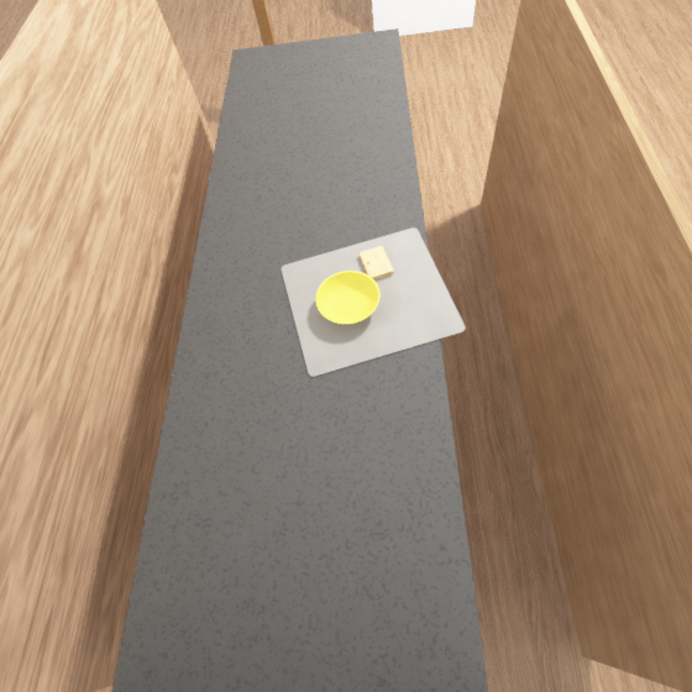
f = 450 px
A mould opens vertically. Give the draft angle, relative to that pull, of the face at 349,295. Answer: Around 89 degrees
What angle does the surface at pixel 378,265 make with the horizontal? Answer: Around 0 degrees
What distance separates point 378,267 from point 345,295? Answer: Around 9 centimeters
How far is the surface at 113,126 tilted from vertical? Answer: Around 0 degrees
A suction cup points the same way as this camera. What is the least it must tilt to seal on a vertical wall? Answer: Around 60 degrees
